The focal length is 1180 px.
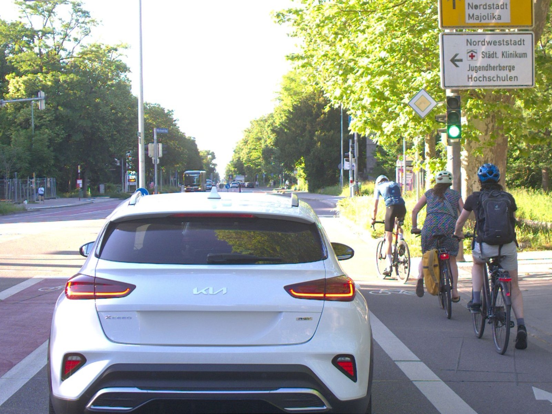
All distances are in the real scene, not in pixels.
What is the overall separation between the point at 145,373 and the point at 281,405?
71 cm

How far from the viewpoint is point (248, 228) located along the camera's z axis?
254 inches

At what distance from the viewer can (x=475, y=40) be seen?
870 inches

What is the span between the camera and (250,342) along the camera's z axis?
6037 millimetres

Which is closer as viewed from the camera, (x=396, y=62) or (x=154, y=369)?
(x=154, y=369)

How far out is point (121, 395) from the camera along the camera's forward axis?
6.12m

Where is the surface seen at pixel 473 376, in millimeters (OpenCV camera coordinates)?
(1646, 1406, 9861)

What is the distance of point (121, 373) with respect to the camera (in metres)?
6.06

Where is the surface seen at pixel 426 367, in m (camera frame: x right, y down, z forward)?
(1.30, 1.37, 10.22)

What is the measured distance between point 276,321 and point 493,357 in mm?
5230

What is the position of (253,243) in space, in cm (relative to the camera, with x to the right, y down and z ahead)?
(-12, 19, 627)

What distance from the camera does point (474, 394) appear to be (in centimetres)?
893

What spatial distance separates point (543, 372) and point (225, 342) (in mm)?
4817

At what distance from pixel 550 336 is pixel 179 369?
7127mm

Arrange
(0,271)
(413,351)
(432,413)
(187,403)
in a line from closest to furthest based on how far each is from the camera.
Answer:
(187,403) → (432,413) → (413,351) → (0,271)

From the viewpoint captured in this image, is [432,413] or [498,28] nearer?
[432,413]

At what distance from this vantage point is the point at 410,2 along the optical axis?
27867 millimetres

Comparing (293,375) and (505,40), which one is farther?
(505,40)

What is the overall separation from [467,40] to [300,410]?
16918mm

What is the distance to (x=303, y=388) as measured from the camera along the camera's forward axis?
603 cm

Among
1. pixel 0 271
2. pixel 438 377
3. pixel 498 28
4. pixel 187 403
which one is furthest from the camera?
pixel 498 28

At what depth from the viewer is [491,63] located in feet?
72.7

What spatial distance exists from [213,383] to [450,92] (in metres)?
18.7
